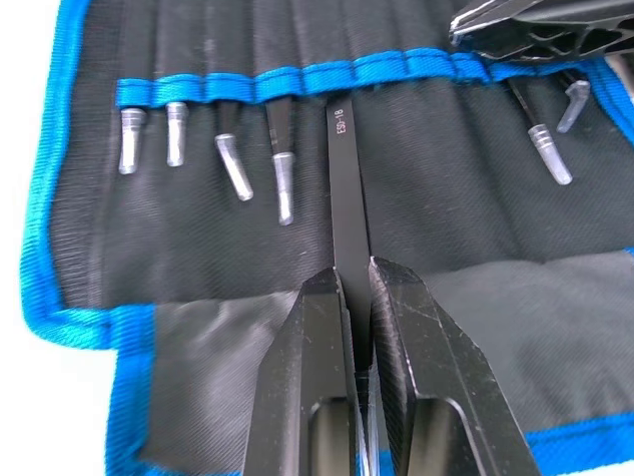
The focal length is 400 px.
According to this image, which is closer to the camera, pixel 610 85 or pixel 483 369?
pixel 483 369

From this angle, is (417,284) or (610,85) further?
(610,85)

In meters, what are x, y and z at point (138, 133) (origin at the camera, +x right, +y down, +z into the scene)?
(-0.060, -0.035, 0.132)

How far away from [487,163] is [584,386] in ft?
0.248

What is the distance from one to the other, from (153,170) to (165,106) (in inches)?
1.05

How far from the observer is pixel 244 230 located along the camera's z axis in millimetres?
121

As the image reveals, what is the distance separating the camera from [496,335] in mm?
115

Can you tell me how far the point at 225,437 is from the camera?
0.099m

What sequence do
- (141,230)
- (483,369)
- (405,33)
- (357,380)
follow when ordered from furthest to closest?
(405,33), (141,230), (357,380), (483,369)

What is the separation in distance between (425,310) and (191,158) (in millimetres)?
92

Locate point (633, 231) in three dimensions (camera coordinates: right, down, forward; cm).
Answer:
(11.1, -0.2, 13.5)

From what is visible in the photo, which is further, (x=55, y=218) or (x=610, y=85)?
(x=610, y=85)

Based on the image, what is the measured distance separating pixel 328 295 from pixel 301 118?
0.081m

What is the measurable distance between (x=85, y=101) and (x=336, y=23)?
98 mm

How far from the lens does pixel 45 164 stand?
127mm

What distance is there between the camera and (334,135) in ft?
0.435

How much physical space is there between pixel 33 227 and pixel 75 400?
0.054 m

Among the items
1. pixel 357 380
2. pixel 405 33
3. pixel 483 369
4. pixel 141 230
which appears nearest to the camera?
pixel 483 369

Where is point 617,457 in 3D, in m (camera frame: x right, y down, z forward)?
(0.078, 0.057, 0.101)

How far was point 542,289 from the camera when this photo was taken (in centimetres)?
12.3

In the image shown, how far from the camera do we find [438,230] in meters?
0.125

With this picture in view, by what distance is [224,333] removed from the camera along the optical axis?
110 mm

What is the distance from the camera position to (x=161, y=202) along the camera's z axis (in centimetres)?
12.3
